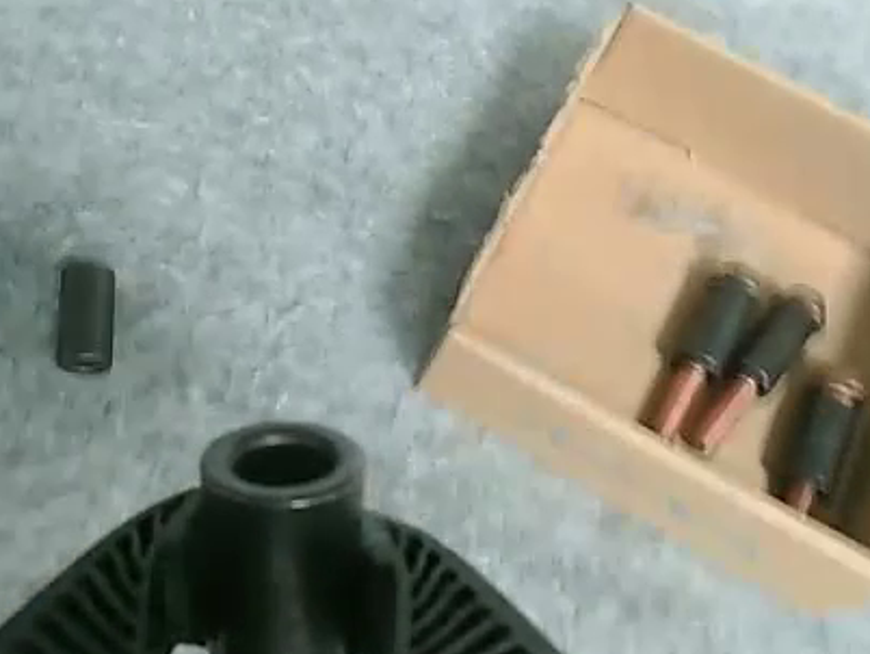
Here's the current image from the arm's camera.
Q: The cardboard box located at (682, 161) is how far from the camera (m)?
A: Somewhere near 0.389 metres.
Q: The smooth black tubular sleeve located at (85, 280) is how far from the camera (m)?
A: Somewhere near 0.322 metres.
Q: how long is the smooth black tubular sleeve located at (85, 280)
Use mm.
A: About 38 millimetres, I think.
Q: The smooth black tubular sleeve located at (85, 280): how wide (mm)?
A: Just about 17 millimetres.
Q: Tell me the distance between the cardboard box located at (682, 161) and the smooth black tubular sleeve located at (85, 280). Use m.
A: I get 0.236 metres.
